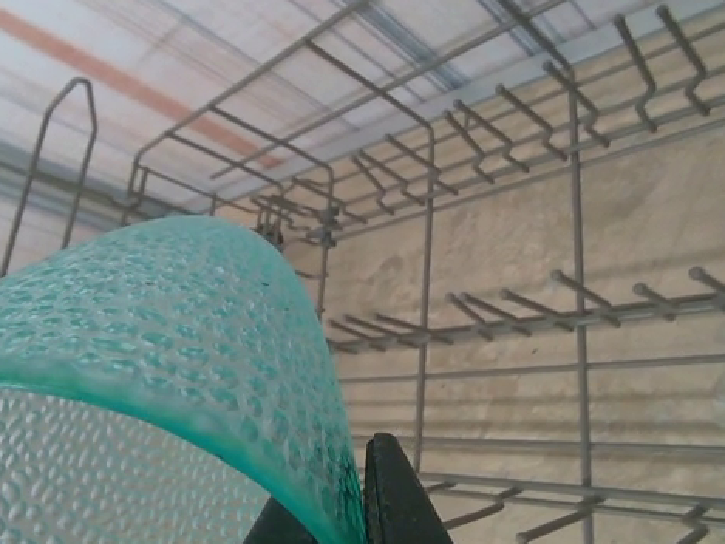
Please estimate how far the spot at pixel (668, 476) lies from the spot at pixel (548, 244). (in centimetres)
15.2 centimetres.
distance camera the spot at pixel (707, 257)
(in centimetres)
32.4 centimetres.
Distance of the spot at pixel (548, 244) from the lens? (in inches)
15.6 inches.
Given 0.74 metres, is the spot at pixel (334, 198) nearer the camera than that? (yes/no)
Yes.
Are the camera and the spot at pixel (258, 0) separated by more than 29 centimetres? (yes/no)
Yes.
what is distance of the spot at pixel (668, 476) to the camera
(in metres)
0.308 metres.
